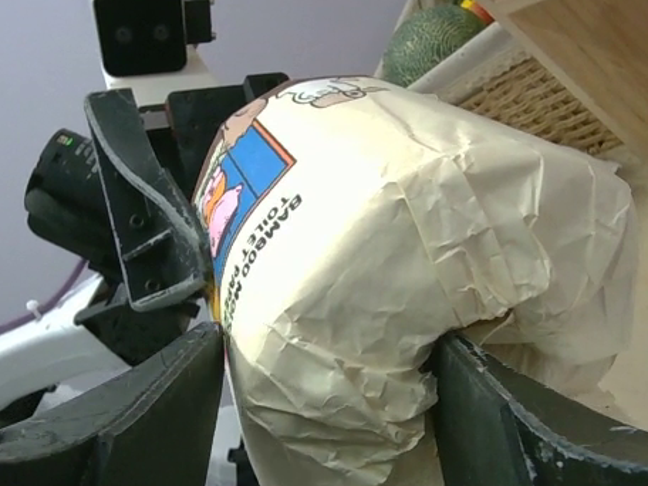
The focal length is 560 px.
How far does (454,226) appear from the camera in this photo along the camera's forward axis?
0.114 metres

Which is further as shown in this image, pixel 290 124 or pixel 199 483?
pixel 290 124

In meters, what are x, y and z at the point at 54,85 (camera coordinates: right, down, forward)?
(-0.336, -0.196, 0.702)

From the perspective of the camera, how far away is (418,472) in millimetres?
137

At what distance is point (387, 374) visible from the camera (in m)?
0.119

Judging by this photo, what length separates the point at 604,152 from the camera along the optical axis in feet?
1.818

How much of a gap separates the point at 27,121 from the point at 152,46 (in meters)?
0.510

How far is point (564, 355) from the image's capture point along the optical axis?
135 millimetres

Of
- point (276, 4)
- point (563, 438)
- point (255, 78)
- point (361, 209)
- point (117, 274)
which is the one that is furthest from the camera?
point (276, 4)

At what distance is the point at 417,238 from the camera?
0.372 ft

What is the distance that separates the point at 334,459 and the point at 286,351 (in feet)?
0.100

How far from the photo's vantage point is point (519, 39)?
0.432 metres

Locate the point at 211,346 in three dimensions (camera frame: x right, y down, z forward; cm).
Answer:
(-2.7, 2.5, 13.2)

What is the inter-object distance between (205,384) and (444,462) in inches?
2.22

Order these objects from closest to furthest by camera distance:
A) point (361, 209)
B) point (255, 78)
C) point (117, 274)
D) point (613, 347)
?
1. point (361, 209)
2. point (613, 347)
3. point (255, 78)
4. point (117, 274)

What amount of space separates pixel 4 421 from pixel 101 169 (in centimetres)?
34.6

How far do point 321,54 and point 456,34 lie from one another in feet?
0.888

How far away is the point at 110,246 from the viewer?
1.129ft

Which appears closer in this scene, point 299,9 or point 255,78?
point 255,78

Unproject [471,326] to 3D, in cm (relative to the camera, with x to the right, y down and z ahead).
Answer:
(3.3, 1.9, 12.6)

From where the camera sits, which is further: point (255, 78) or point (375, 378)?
point (255, 78)

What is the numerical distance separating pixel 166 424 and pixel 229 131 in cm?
10.4

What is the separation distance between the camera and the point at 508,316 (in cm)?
12.5
